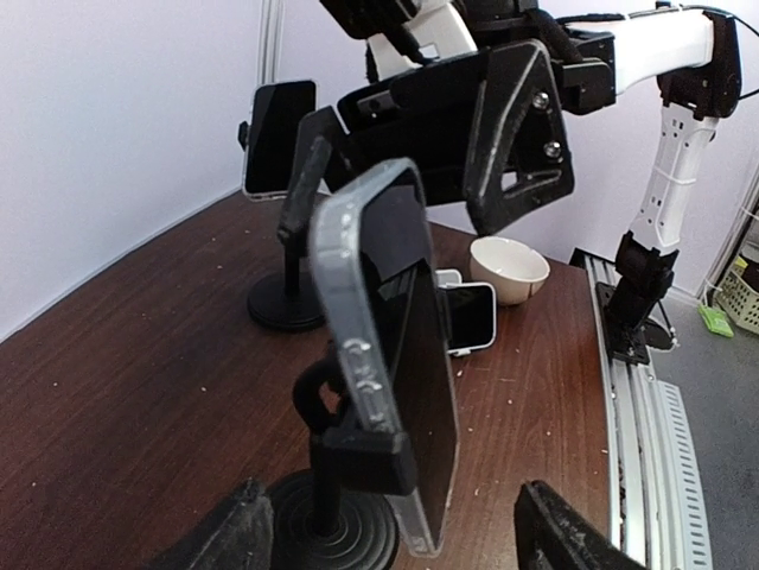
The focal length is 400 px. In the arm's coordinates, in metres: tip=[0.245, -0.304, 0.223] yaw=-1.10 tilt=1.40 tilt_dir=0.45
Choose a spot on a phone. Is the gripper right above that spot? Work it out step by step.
Phone: at (390, 355)
Spot straight below the gripper: below the image
Error right in the image ≈ -0.004 m
Error up in the image ≈ 0.027 m
Image right, in the arm's axes = (cos(yaw), sin(yaw)) = (cos(-1.10), sin(-1.10)) = (0.454, -0.891)
Image up, in the arm's axes = (-sin(yaw), cos(yaw)) = (0.891, 0.454)
Move = error right · image right + error up · image up = -0.004 · (0.454, -0.891) + 0.027 · (0.891, 0.454) = (0.022, 0.016) m
Target = tip + move = (0.245, -0.304) + (0.022, 0.016) = (0.267, -0.288) m
Length of the move = √(0.022² + 0.016²) = 0.027 m
Lined up (within 0.02 m)? 0.027 ≥ 0.02, so no
